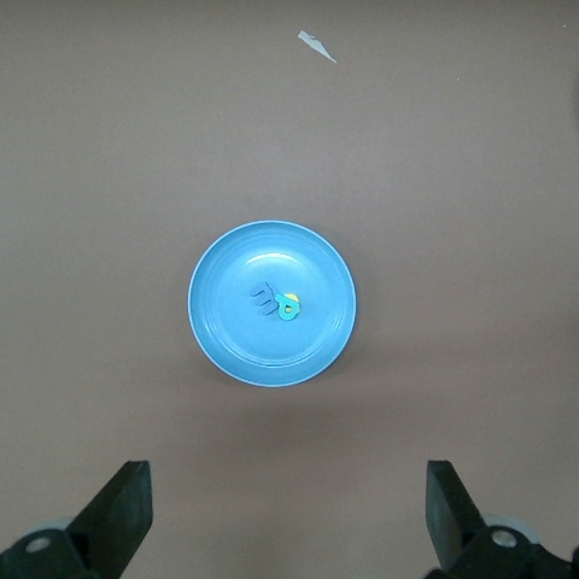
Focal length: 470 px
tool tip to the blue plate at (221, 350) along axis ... 0.395 m
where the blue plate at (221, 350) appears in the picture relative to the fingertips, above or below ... Above
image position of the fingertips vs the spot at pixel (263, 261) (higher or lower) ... Lower
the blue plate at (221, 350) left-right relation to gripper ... Left
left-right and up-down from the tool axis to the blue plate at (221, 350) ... Left by 0.108 m, down by 0.039 m
